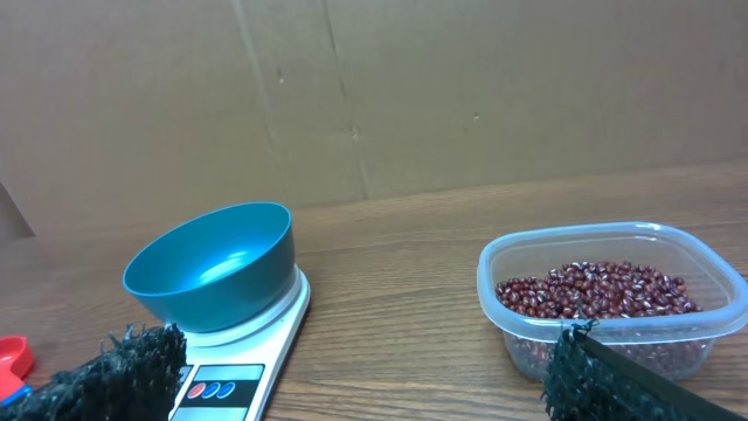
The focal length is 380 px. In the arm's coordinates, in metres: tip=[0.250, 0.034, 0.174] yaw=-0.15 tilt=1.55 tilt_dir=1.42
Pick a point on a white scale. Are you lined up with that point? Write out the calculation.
White scale: at (237, 356)
Going straight down, the gripper lands: below the picture
Offset right in the picture ≈ -0.158 m
Offset up in the picture ≈ 0.179 m
Picture right, in the arm's axes = (cos(yaw), sin(yaw)) = (cos(-0.15), sin(-0.15)) = (0.989, -0.149)
Picture up, in the arm's axes = (-sin(yaw), cos(yaw)) = (0.149, 0.989)
Move = offset right · picture right + offset up · picture up = -0.158 · (0.989, -0.149) + 0.179 · (0.149, 0.989) = (-0.130, 0.201) m
New position = tip + move = (0.250, 0.034) + (-0.130, 0.201) = (0.120, 0.235) m
Length of the move = √((-0.130)² + 0.201²) = 0.239 m
Lined up (within 0.02 m)? 0.239 ≥ 0.02, so no
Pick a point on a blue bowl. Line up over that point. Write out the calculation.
Blue bowl: at (224, 249)
Going straight down, the gripper lands: below the picture
Offset right in the picture ≈ -0.207 m
Offset up in the picture ≈ 0.318 m
Picture right, in the arm's axes = (cos(yaw), sin(yaw)) = (cos(-0.15), sin(-0.15)) = (0.989, -0.149)
Picture up, in the arm's axes = (-sin(yaw), cos(yaw)) = (0.149, 0.989)
Move = offset right · picture right + offset up · picture up = -0.207 · (0.989, -0.149) + 0.318 · (0.149, 0.989) = (-0.157, 0.345) m
New position = tip + move = (0.250, 0.034) + (-0.157, 0.345) = (0.093, 0.379) m
Length of the move = √((-0.157)² + 0.345²) = 0.379 m
Already lined up (within 0.02 m)? 0.379 ≥ 0.02, so no
